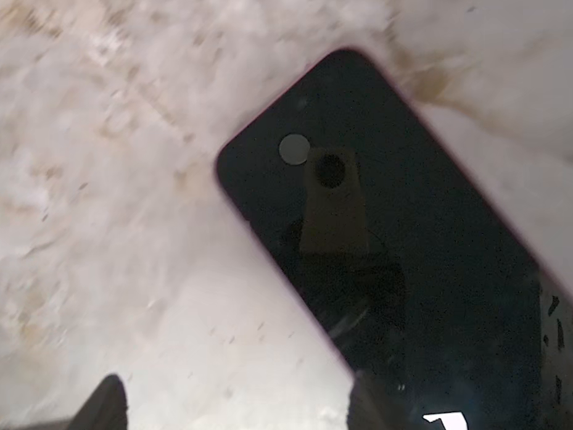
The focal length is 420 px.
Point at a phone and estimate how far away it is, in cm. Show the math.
Location: (423, 280)
Edges: (345, 362), (507, 226)
Size in the image = √((507 − 345)² + (362 − 226)²) = 212 px
Physical size ≈ 7.0 cm
Distance from the camera = focal length × physical size / size in the image = 420 × 7.0 / 212 = 13.9 cm
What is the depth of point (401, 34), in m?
0.152
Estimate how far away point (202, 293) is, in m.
0.164
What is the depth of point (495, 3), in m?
0.146
